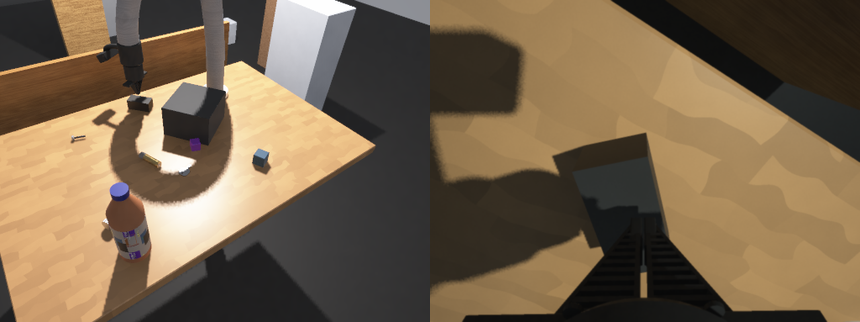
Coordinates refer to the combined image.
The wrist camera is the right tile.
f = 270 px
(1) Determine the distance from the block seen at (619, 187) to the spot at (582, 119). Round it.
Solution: 4 centimeters
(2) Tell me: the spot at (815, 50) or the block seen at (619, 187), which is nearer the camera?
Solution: the block seen at (619, 187)
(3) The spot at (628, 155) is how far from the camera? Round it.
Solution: 13 centimeters
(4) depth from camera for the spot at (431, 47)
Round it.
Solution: 13 centimeters
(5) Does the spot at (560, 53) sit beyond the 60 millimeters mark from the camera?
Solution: yes
